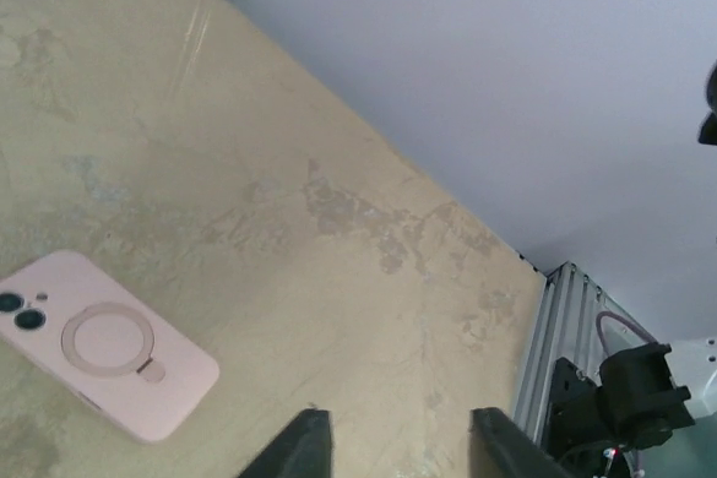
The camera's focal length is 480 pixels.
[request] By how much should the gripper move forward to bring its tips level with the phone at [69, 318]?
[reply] 20.4 cm
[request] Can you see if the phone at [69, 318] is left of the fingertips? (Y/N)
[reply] Y
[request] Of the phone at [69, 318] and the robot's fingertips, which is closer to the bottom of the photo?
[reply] the robot's fingertips
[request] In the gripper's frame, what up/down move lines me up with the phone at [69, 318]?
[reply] 10.1 cm down
